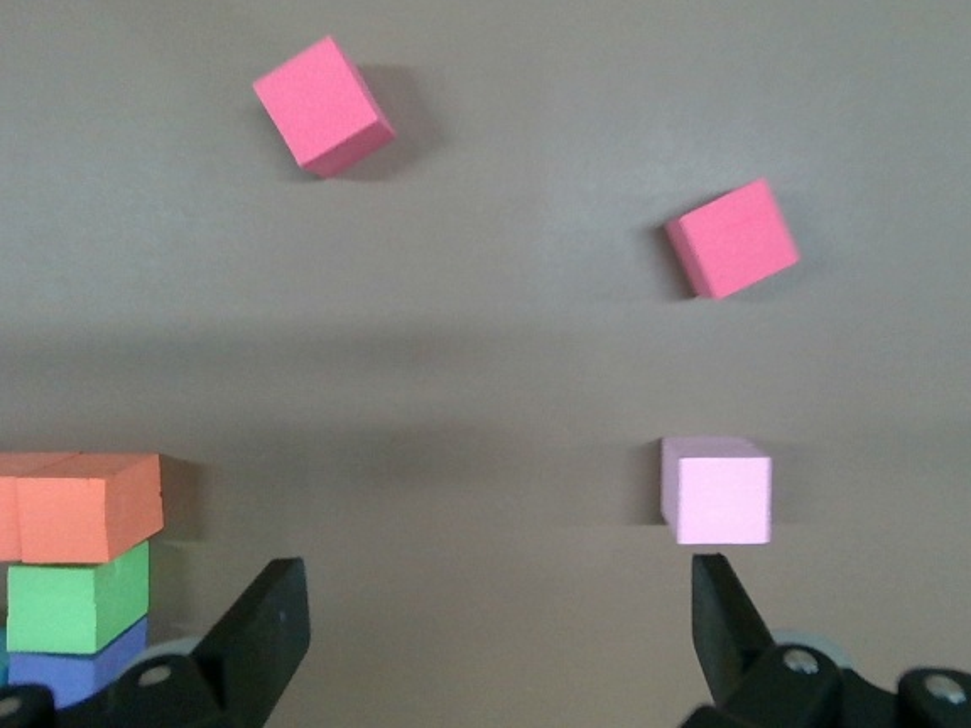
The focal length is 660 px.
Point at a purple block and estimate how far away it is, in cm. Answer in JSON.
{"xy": [715, 478], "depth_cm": 43.0}
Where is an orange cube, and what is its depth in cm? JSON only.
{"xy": [88, 507], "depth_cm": 43.2}
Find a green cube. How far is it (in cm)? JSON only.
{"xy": [65, 608], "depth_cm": 44.0}
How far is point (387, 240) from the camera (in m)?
0.48
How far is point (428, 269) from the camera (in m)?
0.48
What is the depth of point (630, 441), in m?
0.49
